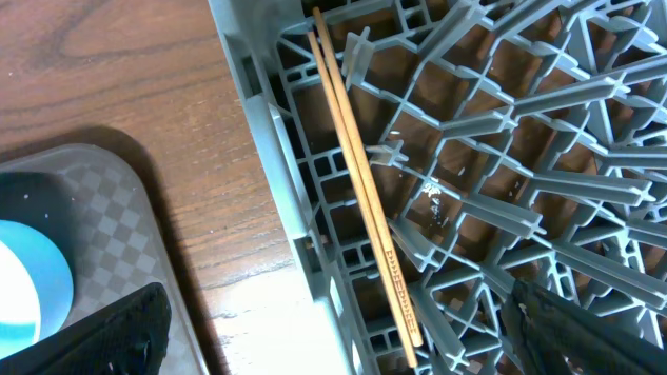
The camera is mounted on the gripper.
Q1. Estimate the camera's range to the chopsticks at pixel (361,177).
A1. 23.1 cm.

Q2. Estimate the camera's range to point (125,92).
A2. 24.6 cm.

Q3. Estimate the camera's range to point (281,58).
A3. 23.3 cm.

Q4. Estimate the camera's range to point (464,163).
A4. 25.1 cm.

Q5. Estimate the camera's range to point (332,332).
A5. 16.0 cm.

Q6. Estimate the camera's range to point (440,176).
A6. 25.2 cm.

